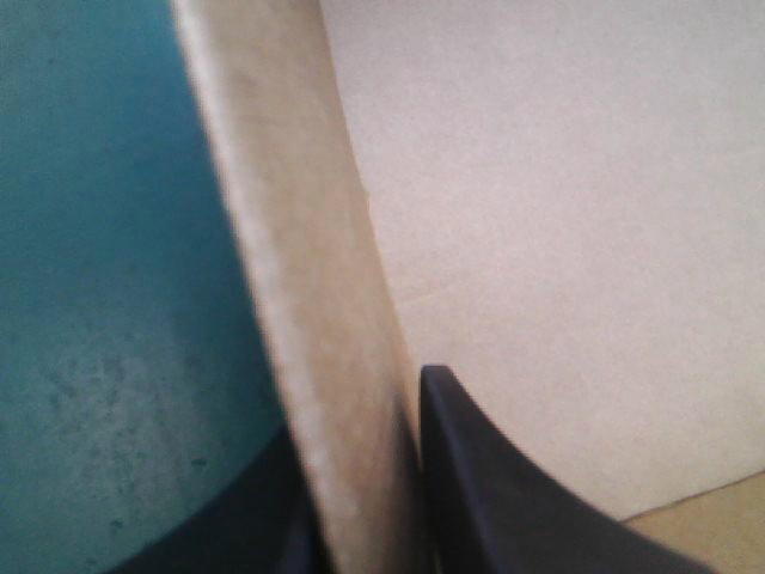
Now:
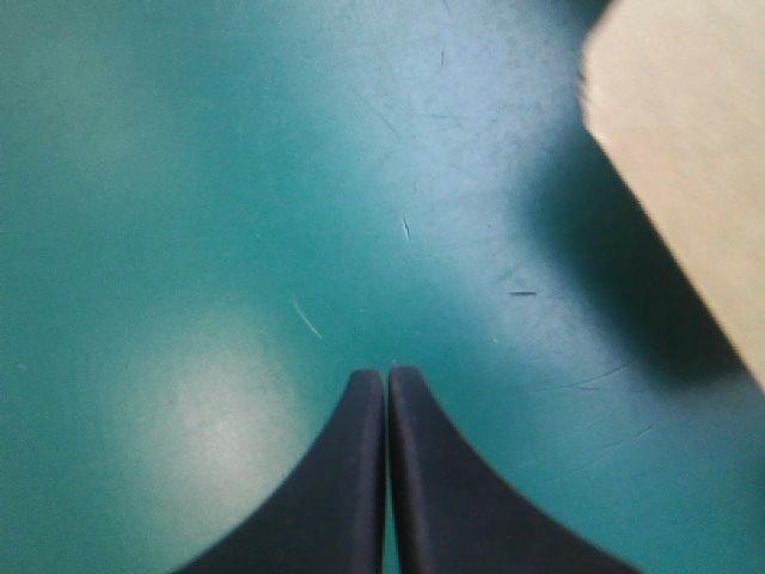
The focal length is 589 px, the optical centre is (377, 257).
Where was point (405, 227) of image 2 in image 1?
out of view
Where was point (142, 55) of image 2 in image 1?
out of view
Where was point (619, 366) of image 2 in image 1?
out of view
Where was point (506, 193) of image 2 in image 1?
out of view
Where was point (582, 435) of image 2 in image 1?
out of view
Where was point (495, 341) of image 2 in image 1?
out of view
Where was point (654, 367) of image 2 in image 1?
out of view
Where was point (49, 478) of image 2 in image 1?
out of view
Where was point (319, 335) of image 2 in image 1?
out of view
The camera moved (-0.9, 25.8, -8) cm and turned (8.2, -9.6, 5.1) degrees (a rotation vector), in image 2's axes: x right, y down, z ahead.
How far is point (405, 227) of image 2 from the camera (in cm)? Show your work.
In image 1: out of view, so can't triangulate
Depth by eye ≈ 24.1 cm
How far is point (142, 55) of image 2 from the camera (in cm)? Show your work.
In image 1: out of view, so can't triangulate
Depth by eye ≈ 25.9 cm
